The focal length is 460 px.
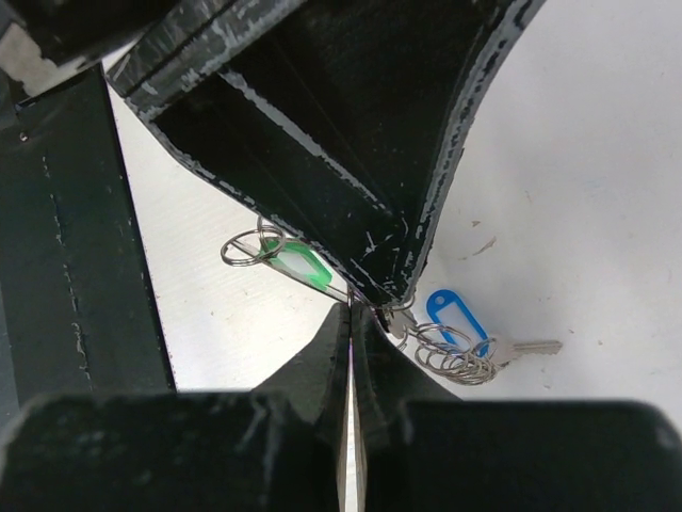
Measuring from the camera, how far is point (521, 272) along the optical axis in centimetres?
28.0

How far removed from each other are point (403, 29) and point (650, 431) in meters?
0.07

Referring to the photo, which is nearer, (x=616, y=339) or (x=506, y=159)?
(x=616, y=339)

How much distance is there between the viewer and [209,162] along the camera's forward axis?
0.313ft

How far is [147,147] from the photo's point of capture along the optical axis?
0.37m

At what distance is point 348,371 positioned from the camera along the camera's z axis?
9.5 centimetres

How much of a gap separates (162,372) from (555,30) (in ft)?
1.18

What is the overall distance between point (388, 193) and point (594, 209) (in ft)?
0.74

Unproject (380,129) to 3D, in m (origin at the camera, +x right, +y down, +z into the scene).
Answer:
(0.008, -0.025, 0.091)

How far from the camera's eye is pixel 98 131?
384 millimetres

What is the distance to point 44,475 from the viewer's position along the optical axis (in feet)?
0.10

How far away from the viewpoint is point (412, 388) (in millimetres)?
80

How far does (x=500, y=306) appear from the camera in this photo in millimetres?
280

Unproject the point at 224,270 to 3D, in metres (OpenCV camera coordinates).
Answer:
(-0.083, 0.010, 0.333)

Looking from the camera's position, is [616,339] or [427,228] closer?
[427,228]

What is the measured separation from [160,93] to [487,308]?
0.797ft

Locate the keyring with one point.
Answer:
(449,358)

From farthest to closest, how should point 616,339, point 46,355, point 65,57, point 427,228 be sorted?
point 46,355 → point 616,339 → point 427,228 → point 65,57
